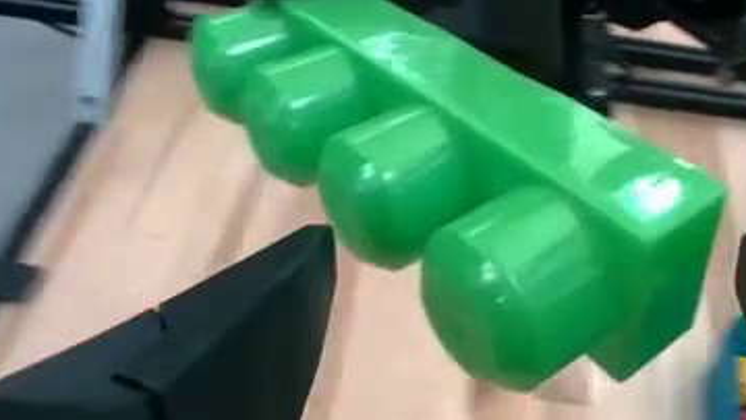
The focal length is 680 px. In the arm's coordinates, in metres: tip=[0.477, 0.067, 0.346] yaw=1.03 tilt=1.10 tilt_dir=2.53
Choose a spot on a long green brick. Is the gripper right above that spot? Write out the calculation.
Long green brick: pixel (477, 176)
Spot straight below the gripper: (540, 255)
Error right in the image ≈ -0.011 m
Error up in the image ≈ 0.012 m
Image right, in the arm's axes = (cos(yaw), sin(yaw)) = (cos(1.03), sin(1.03)) = (0.515, 0.857)
Image up, in the arm's axes = (-sin(yaw), cos(yaw)) = (-0.857, 0.515)
Move = error right × image right + error up × image up = -0.011 × (0.515, 0.857) + 0.012 × (-0.857, 0.515) = (-0.016, -0.003) m
Target = tip + move = (0.477, 0.067) + (-0.016, -0.003) = (0.461, 0.064) m
Length of the move = √((-0.016)² + (-0.003)²) = 0.016 m
Lined up (within 0.02 m)? 0.016 < 0.02, so yes
